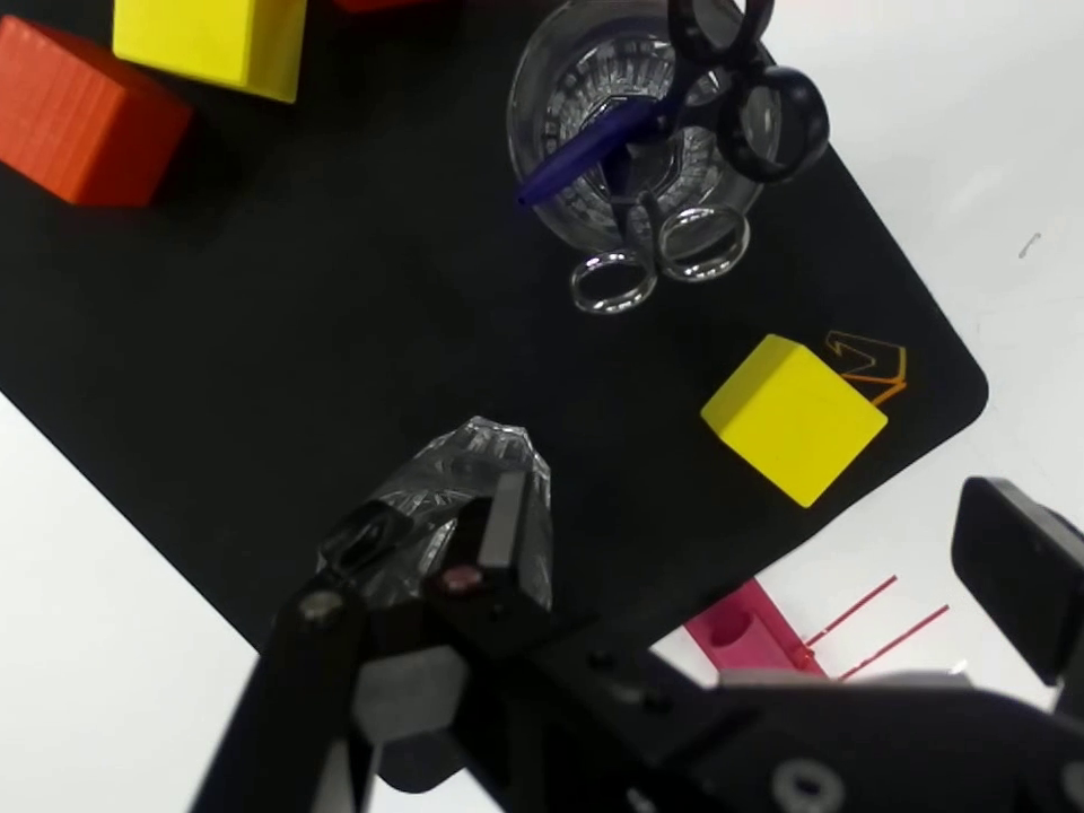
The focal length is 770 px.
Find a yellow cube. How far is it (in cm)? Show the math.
Pixel: (786, 413)
Opposite edges: (752, 465), (833, 371)
Size in the image = √((833 - 752)² + (465 - 371)²) = 124 px
True size ≈ 4.9 cm
Depth = focal length · true size / size in the image = 770 · 4.9 / 124 = 30.4 cm
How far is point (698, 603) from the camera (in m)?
0.39
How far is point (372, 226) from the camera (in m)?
0.35
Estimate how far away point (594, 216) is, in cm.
23.3
